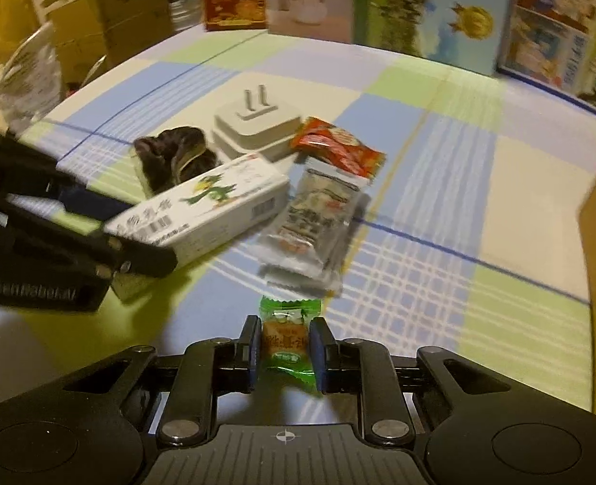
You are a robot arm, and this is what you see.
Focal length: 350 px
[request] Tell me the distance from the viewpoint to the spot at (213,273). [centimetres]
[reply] The camera is 20.3 centimetres from the spot at (213,273).
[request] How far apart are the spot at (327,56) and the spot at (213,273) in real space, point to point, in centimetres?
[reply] ~34.3 centimetres
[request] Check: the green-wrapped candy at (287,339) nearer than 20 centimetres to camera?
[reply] Yes.
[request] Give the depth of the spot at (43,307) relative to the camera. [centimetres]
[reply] It's 9.8 centimetres away.
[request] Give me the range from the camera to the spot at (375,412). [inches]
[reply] It's 2.5 inches away.
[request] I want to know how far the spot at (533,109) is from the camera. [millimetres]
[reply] About 345 millimetres from the camera.
